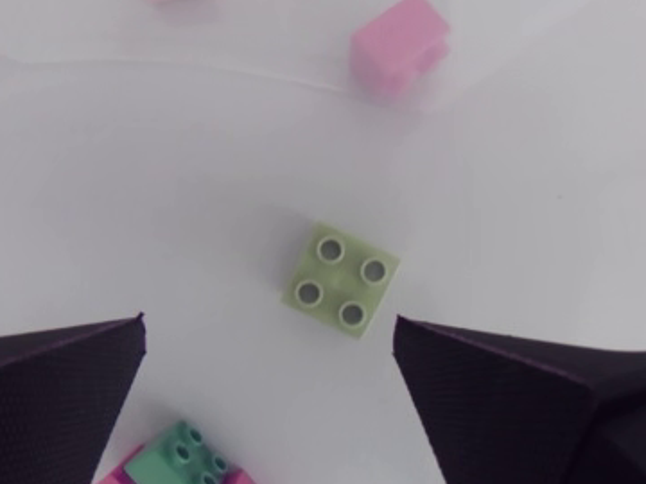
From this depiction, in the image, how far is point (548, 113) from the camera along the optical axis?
15.5cm

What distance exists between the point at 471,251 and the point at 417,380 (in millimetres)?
75

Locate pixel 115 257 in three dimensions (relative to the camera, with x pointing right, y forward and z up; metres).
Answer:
(-0.088, 0.158, -0.007)

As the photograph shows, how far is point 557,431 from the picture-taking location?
4.8 cm

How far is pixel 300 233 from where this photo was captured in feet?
0.512

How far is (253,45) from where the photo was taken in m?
0.158

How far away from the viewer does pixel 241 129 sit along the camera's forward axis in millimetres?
157

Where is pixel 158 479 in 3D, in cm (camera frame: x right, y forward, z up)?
(-5.8, 12.5, -9.0)

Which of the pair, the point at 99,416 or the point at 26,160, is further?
the point at 26,160

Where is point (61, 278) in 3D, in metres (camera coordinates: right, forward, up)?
(-0.118, 0.158, -0.018)

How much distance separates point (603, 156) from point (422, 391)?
14.3cm

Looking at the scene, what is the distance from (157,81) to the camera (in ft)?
0.521

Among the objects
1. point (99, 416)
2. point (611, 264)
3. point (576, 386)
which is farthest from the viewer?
point (611, 264)

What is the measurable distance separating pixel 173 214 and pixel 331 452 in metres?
0.119

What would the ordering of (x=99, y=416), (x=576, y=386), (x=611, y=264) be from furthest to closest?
(x=611, y=264) > (x=99, y=416) > (x=576, y=386)

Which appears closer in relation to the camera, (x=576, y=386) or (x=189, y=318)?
(x=576, y=386)

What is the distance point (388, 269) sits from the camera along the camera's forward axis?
13.5 centimetres

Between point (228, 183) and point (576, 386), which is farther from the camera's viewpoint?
point (228, 183)

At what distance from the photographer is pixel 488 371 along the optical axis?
67 mm

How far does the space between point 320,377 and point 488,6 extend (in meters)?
0.180

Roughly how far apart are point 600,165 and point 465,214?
0.075m

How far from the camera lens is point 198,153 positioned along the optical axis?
0.517ft

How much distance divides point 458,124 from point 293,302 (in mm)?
96
